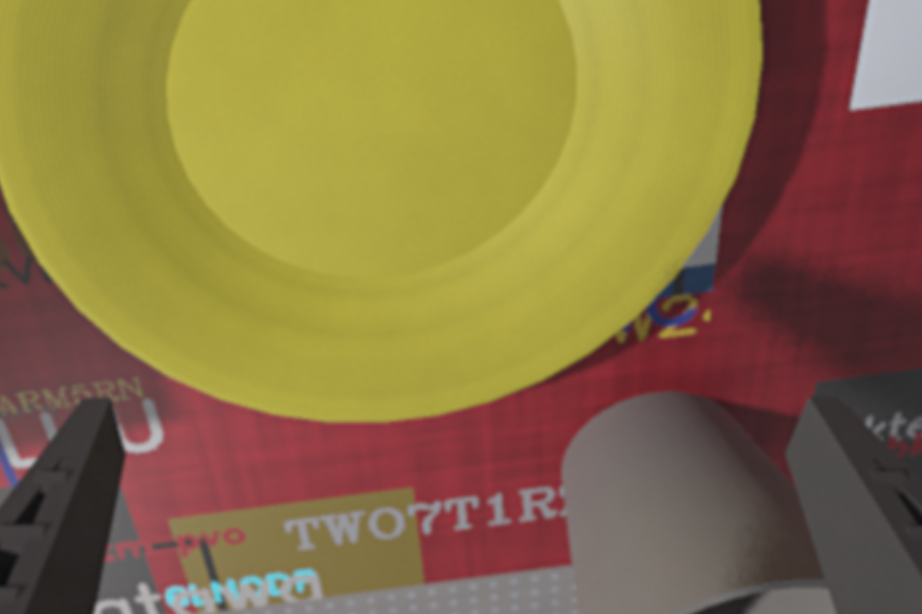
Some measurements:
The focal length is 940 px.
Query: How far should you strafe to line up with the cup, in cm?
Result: right 6.8 cm
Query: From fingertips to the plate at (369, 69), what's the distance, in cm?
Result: 11.6 cm
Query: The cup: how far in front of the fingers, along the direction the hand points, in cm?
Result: 4.7 cm
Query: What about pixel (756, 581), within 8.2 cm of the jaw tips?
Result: no
